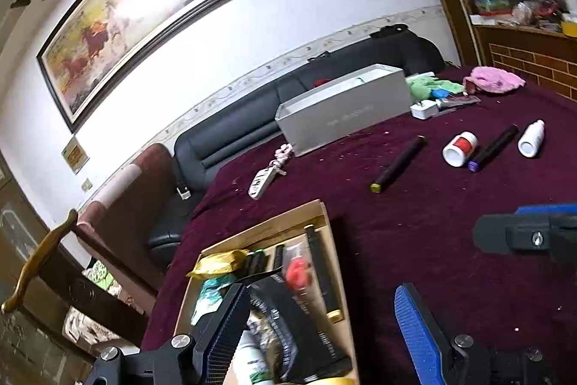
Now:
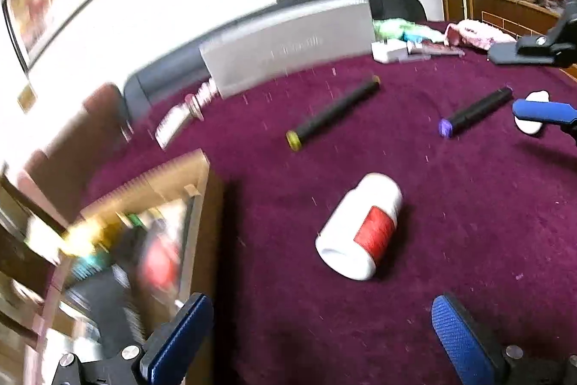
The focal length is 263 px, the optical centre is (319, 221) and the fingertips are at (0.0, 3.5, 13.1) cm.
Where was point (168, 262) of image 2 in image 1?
[304, 274]
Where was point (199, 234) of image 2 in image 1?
[336, 249]
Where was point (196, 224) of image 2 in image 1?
[331, 244]
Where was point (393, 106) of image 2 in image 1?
[436, 155]
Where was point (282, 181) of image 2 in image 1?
[374, 214]
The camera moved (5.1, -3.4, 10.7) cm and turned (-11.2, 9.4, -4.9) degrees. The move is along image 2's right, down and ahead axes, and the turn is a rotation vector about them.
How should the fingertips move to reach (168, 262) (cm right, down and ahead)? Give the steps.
Same point in image 1: (304, 274)
Lens distortion: too large to triangulate
Estimated depth ≈ 17.9 cm
Right of the camera ≈ -11.7 cm
Down from the camera ≈ 3.1 cm
From the fingertips = (right, down, depth) - fingertips = (-11.7, 3.1, 17.9) - (0.0, 3.5, 13.1) = (-11.7, -0.4, 4.8) cm
Is that point where the fingertips would close? no
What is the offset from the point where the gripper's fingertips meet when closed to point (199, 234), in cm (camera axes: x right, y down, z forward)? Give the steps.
Same point in image 1: (336, 249)
Lens distortion: too large to triangulate
Estimated depth ≈ 16.0 cm
Right of the camera ≈ -7.8 cm
Down from the camera ≈ 0.8 cm
From the fingertips = (right, down, depth) - fingertips = (-7.8, 0.8, 16.0) - (0.0, 3.5, 13.1) = (-7.8, -2.7, 2.9) cm
Is that point where the fingertips would close? no
